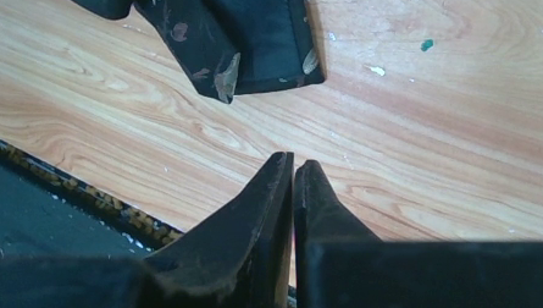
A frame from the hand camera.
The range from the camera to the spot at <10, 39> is 35.3 centimeters.
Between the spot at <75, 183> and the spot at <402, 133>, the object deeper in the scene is the spot at <75, 183>.
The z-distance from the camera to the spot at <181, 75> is 28.9 centimeters.
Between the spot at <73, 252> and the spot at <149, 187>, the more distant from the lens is the spot at <73, 252>.
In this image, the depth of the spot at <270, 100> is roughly 26.5 centimeters.
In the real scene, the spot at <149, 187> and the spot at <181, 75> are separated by 8.3 centimeters, point to point.
